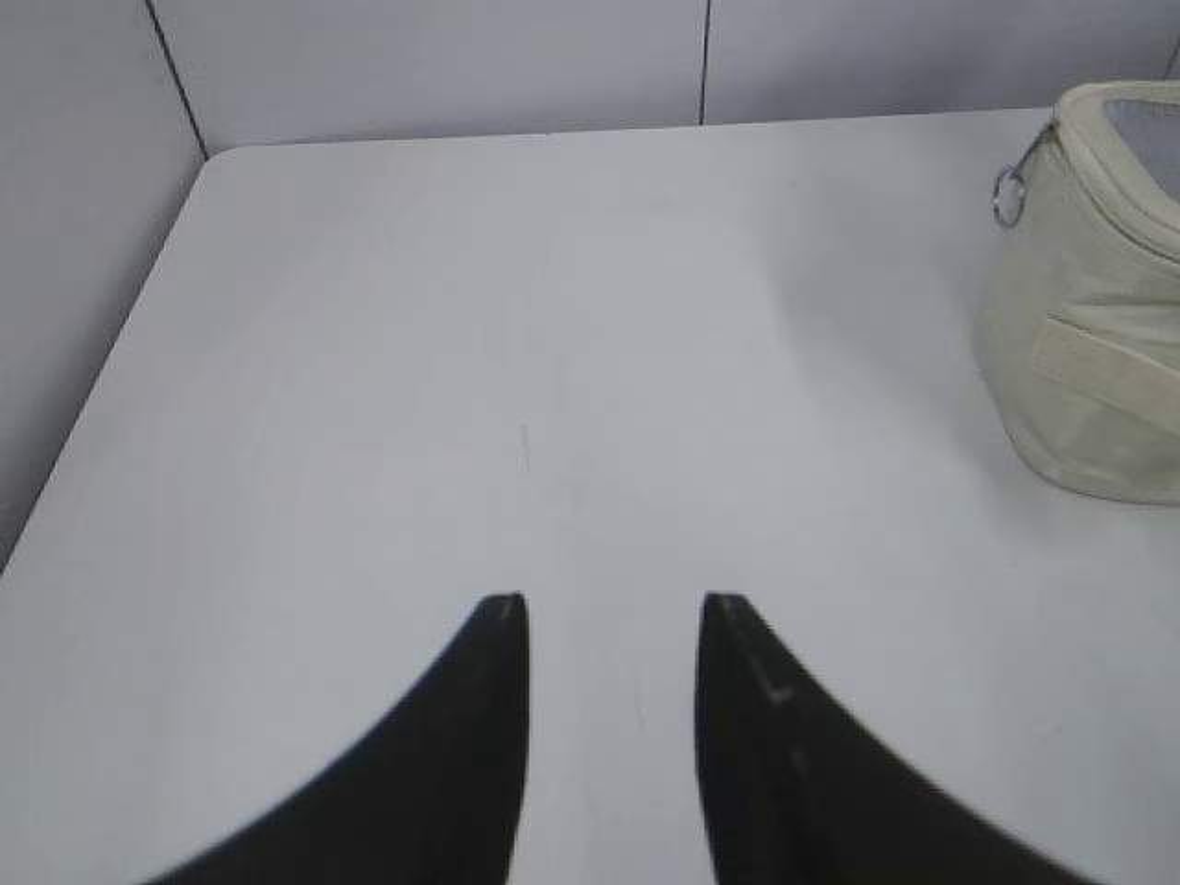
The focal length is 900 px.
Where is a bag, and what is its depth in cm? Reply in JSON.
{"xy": [1088, 330], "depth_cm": 40.4}
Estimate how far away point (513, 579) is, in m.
0.426
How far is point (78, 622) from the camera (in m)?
0.419
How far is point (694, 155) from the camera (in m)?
0.689
